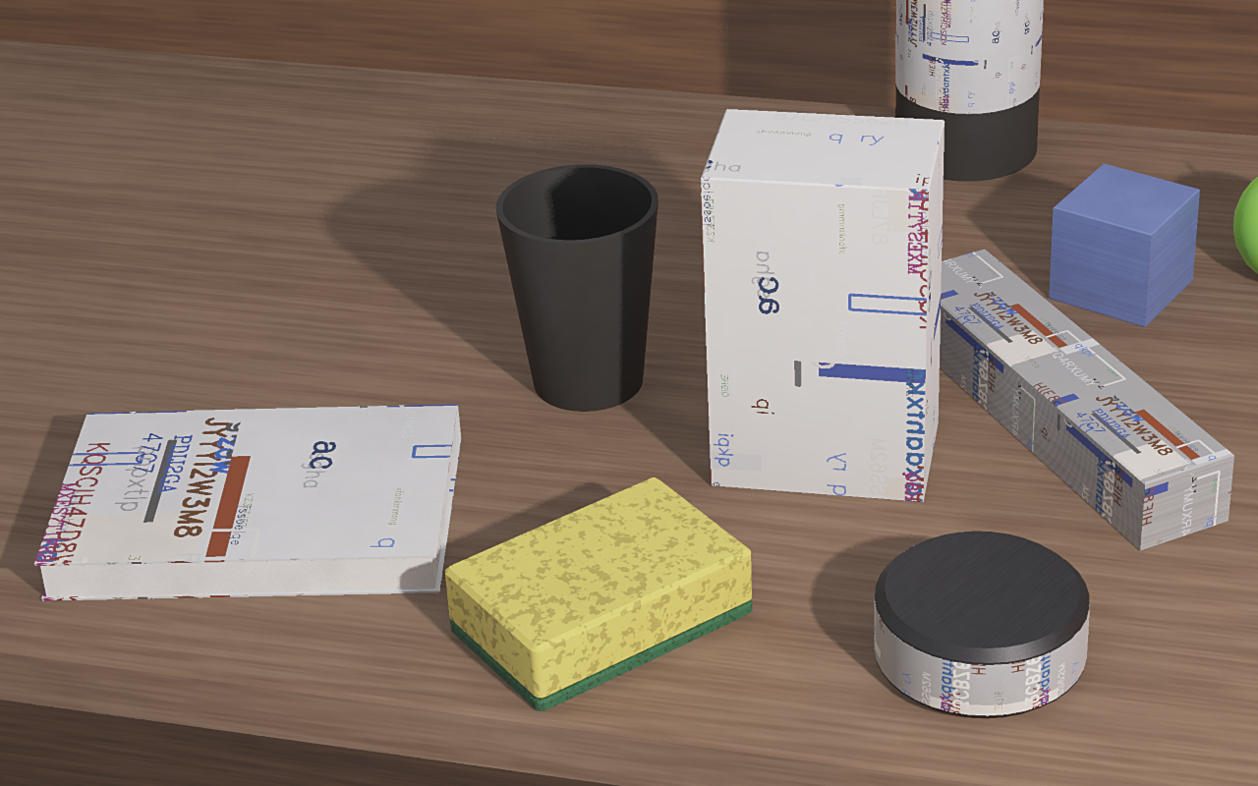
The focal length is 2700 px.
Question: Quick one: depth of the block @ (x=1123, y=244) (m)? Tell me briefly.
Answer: Maybe 1.280 meters.

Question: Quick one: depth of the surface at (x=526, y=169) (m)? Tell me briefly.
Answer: Maybe 1.460 meters.

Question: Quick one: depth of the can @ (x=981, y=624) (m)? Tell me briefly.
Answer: Maybe 1.054 meters.

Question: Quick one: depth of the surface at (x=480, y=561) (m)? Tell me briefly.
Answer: Maybe 1.107 meters.

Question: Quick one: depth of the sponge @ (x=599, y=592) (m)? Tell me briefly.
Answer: Maybe 1.086 meters.

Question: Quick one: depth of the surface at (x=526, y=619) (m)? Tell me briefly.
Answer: Maybe 1.073 meters.

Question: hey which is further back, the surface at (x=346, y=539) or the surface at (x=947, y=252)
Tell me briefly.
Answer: The surface at (x=947, y=252), it's more distant.

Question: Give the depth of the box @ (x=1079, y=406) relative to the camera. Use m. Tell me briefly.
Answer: Its depth is about 1.178 meters.

